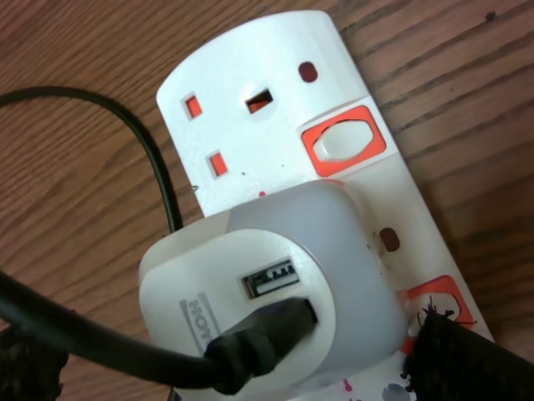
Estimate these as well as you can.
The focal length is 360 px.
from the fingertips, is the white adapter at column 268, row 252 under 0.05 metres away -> yep
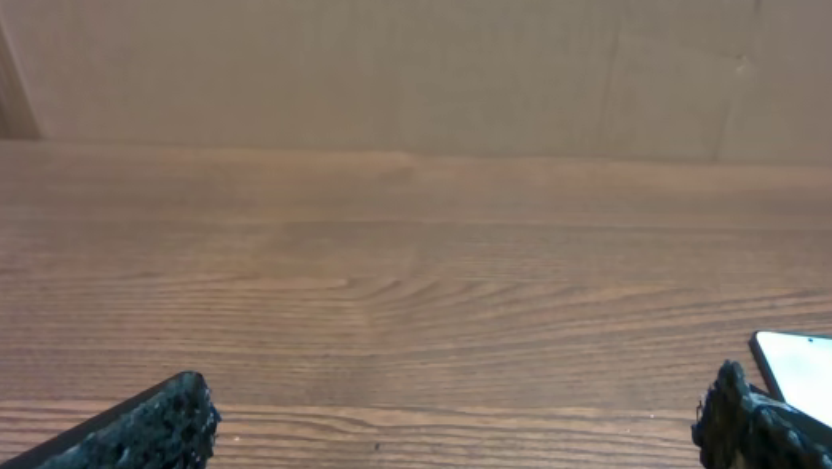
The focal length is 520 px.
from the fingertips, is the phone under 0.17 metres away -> nope
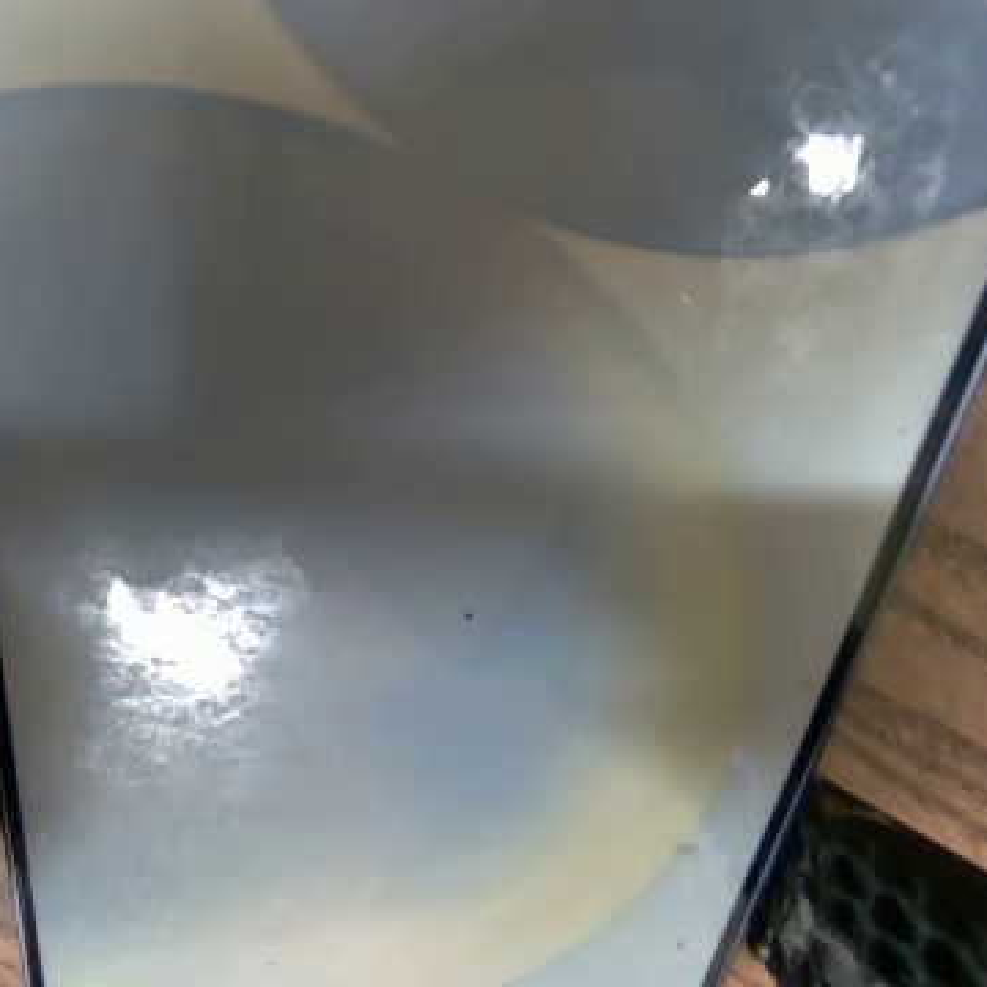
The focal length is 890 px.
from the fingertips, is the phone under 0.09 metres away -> yep
